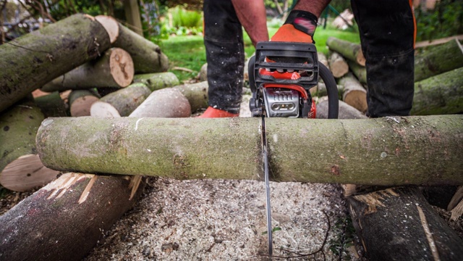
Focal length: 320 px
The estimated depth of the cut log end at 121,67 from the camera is 141cm.
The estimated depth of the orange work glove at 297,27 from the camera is 77cm.
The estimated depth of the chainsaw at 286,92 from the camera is 78cm.
